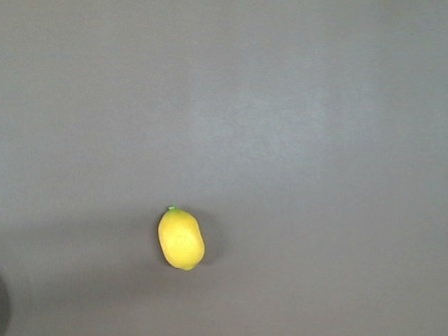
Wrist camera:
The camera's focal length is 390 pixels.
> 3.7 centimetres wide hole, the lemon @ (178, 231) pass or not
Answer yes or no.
no
